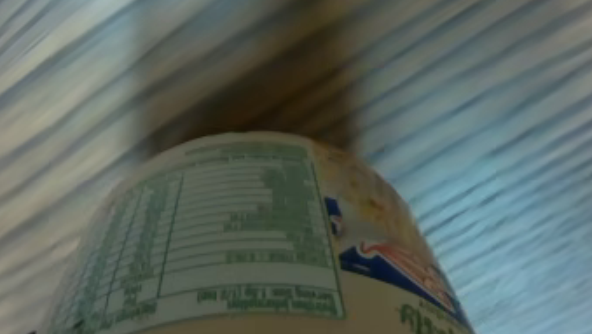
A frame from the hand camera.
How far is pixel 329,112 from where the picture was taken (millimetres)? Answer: 129
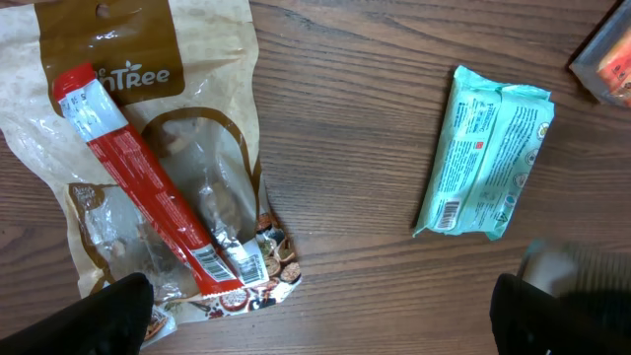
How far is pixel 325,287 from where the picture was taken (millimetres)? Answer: 278
